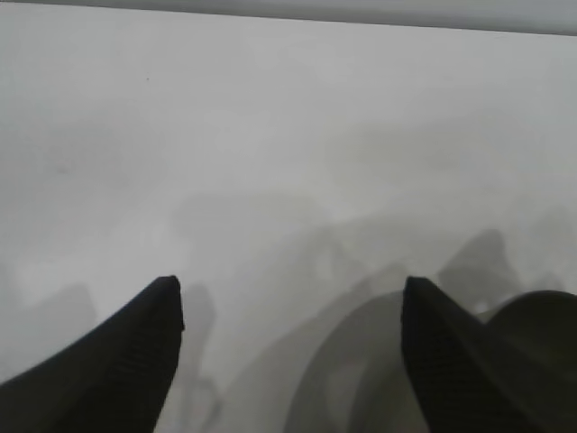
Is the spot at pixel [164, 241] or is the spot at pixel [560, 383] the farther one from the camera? spot at pixel [164, 241]
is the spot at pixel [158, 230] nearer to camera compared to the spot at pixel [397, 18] Yes.
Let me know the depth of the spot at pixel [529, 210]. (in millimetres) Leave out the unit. 396
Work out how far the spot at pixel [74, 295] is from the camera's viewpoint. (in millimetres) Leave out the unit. 219
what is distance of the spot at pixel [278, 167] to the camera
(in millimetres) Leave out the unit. 301
